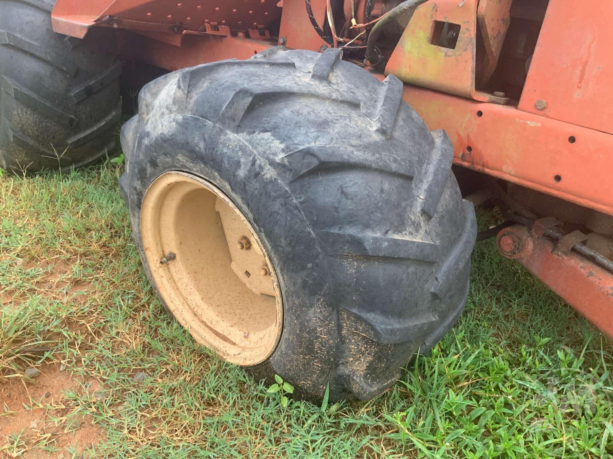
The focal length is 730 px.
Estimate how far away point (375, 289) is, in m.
1.430
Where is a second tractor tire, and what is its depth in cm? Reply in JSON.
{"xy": [321, 206], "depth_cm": 141.7}
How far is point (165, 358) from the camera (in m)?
1.769
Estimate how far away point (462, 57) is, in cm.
156.7
